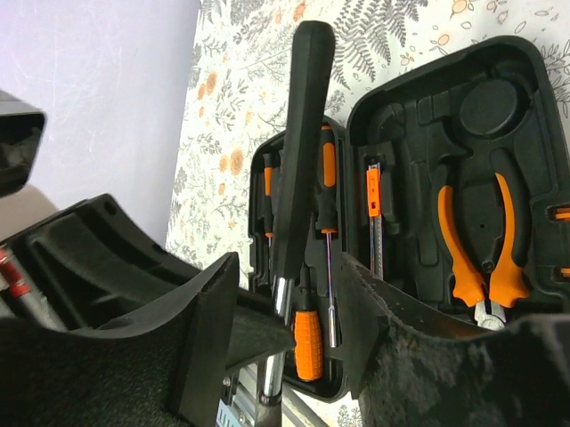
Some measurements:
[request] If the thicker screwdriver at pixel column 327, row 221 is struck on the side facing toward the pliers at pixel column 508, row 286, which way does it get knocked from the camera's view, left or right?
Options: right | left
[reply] left
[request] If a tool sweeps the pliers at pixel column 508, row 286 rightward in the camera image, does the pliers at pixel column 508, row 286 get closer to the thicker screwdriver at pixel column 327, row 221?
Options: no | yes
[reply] no
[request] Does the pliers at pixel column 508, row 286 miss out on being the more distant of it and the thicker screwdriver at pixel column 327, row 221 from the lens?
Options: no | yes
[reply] yes
